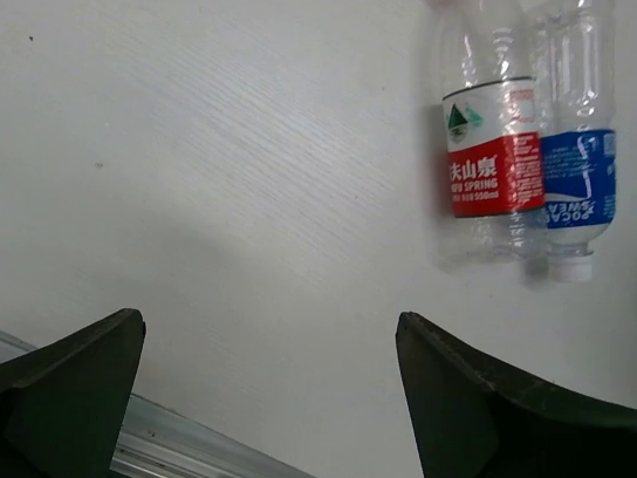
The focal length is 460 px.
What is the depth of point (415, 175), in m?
0.363
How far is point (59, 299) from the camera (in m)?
0.321
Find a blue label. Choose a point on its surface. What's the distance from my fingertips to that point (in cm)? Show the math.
Where the fingertips would meet: pixel (267, 321), depth: about 14.9 cm
Blue label: pixel (577, 158), depth: about 32.4 cm
Forward = object depth - fingertip depth = 32.4 - 14.9 = 17.5 cm
Right of the fingertips: about 21.5 cm
Down from the fingertips: about -9.6 cm
Straight-line distance = sqrt(forward^2 + right^2 + down^2) = sqrt(17.5^2 + 21.5^2 + (-9.6)^2) = 29.3 cm
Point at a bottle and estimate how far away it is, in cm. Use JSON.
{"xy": [486, 62], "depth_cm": 35.3}
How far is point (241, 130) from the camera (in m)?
0.333
